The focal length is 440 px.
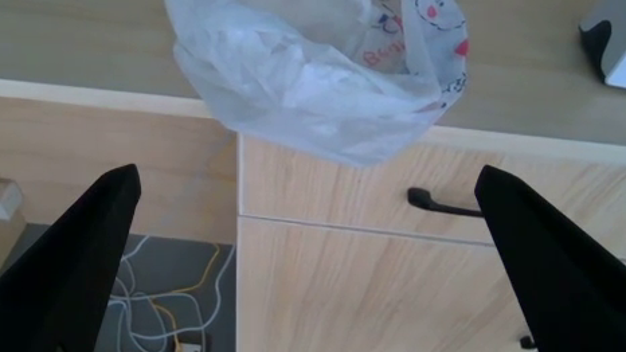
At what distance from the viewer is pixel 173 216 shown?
1229 millimetres

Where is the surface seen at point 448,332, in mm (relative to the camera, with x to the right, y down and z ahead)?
(186, 218, 625)

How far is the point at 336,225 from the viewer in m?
0.465

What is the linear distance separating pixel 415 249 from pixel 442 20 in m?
0.230

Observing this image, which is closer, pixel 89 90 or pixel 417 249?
pixel 89 90

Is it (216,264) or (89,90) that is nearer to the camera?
(89,90)

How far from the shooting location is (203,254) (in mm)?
1288

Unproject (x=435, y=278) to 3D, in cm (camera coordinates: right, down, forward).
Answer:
(14.1, 12.0, 52.6)

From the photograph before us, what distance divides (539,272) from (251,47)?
231mm

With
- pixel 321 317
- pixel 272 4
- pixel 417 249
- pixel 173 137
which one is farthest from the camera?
pixel 173 137

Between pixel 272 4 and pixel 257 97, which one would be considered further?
pixel 272 4

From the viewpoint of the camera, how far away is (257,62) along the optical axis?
28.9cm

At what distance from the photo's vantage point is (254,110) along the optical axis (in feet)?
1.013

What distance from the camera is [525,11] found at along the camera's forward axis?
506 millimetres

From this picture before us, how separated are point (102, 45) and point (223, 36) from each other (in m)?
0.168

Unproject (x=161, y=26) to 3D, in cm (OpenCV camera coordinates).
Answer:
(-14.8, -14.5, 42.5)

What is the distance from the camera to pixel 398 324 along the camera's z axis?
2.029 ft

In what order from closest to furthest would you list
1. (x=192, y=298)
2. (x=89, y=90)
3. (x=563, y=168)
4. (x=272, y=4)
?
(x=89, y=90)
(x=563, y=168)
(x=272, y=4)
(x=192, y=298)

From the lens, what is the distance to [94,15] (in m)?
0.426

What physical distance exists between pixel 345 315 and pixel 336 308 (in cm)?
2.2

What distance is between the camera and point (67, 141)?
103.1 centimetres

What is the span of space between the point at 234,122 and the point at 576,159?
27.5cm

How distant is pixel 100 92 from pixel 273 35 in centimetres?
16.2
